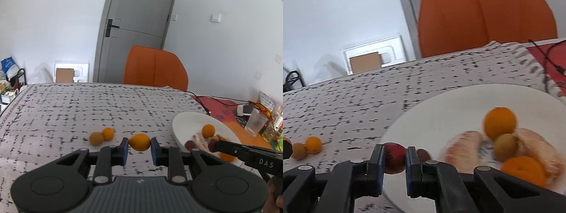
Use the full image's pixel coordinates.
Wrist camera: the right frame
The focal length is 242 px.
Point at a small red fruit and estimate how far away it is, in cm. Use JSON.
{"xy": [393, 158], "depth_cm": 12.3}
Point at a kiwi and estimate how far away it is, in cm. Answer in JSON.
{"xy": [506, 146], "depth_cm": 20.8}
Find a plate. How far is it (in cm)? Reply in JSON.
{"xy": [416, 119], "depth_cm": 28.7}
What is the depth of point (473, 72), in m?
0.42
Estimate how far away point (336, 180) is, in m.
0.08
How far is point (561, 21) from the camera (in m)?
1.03
